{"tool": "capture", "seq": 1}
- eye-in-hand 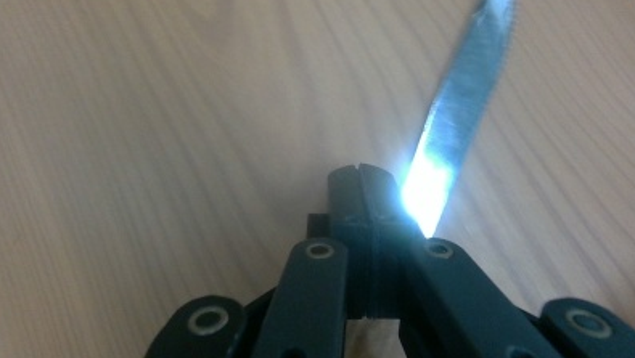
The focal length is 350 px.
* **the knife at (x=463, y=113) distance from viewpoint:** 4.5 in
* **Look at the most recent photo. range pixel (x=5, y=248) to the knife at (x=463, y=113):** 6.3 in
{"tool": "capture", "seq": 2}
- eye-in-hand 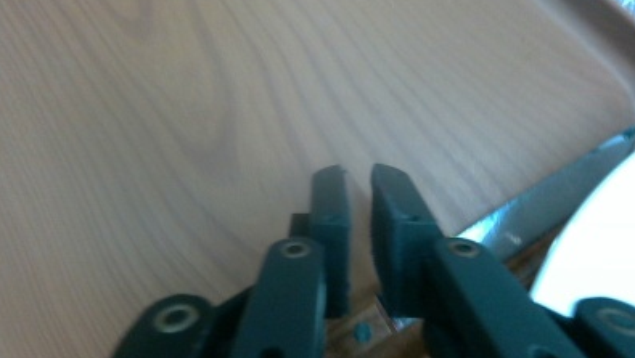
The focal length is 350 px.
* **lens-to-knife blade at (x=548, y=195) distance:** 4.7 in
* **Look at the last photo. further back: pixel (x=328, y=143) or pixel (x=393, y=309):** Pixel (x=328, y=143)
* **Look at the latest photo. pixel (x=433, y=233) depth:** 2.9 in
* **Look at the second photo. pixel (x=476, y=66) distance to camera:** 5.2 in
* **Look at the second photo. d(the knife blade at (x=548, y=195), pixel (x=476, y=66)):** 2.1 in
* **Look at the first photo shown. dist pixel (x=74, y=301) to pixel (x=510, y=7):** 6.9 in
